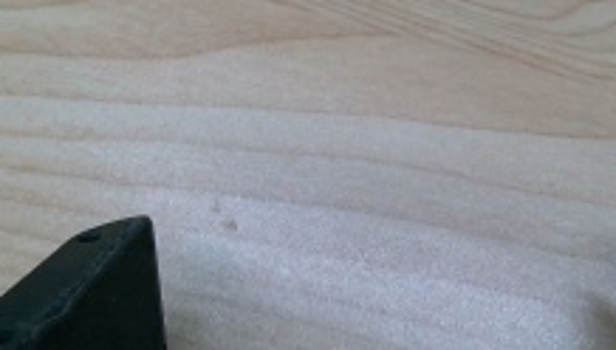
Which has the larger distance to the camera, point (261, 4) or point (532, 173)? point (261, 4)
Distance of point (332, 108) from the lens? 5.0 inches
Estimate how far from the lens point (63, 80) is. 5.3 inches
Say the depth of point (614, 326). 3.9 inches
What is the depth value of point (303, 235)? 4.4 inches
What's the camera's distance to point (185, 176)? 4.7 inches
How far apart are point (332, 108) and point (303, 235) in real space, point to point? 1.2 inches
